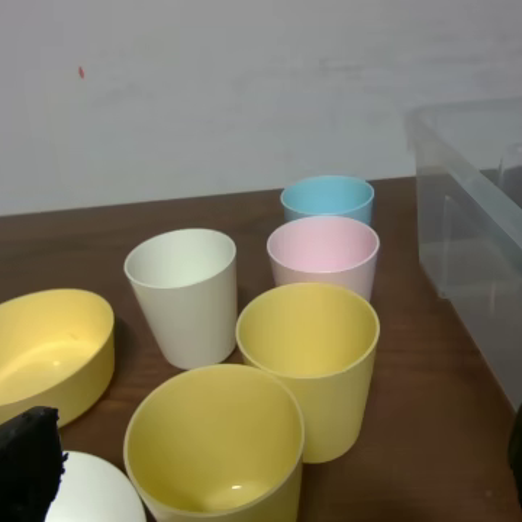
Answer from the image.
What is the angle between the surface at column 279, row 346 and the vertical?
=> 7°.
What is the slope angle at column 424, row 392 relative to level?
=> 0°.
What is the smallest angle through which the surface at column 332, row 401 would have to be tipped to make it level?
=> 82°.
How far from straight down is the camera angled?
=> 58°.
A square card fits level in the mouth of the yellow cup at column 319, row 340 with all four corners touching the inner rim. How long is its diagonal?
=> 71 millimeters.
